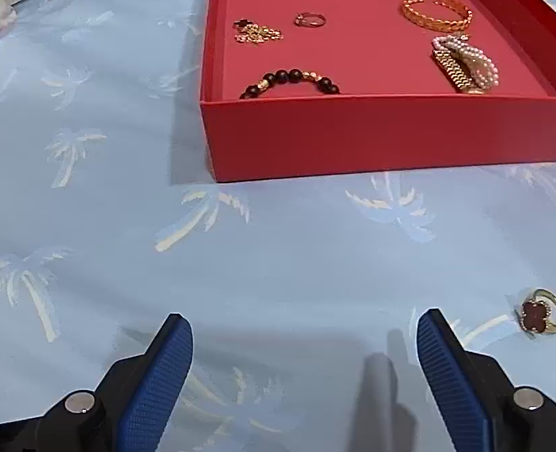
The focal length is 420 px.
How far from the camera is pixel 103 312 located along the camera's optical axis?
0.150 meters

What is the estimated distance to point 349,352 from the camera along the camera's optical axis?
0.140 meters

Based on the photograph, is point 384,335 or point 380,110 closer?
point 384,335

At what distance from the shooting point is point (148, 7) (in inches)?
12.90

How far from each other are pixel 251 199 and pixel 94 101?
0.470ft

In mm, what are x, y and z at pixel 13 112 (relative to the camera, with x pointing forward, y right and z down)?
(252, -193, -79)

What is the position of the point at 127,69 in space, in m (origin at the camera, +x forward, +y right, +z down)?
(0.270, -0.109, -0.110)

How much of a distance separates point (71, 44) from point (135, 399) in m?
0.320

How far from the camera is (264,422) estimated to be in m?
0.123

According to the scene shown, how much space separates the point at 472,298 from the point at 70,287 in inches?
6.40

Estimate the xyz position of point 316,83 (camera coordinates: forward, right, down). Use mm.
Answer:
(241, 22, -86)

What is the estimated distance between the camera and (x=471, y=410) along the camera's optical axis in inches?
2.91

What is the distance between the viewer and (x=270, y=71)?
0.251 meters

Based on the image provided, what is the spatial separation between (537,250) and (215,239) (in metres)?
0.145

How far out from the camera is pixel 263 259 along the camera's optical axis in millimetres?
168

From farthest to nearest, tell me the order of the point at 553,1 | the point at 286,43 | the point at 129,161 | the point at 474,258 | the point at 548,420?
the point at 553,1, the point at 286,43, the point at 129,161, the point at 474,258, the point at 548,420

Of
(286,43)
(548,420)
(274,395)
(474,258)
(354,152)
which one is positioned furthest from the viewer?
(286,43)

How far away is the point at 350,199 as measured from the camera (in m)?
0.188

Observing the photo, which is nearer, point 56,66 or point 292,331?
point 292,331

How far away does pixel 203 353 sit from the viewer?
0.140 m

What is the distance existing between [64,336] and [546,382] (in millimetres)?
181

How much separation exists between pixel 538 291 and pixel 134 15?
360 mm

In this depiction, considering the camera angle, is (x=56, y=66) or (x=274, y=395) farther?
(x=56, y=66)
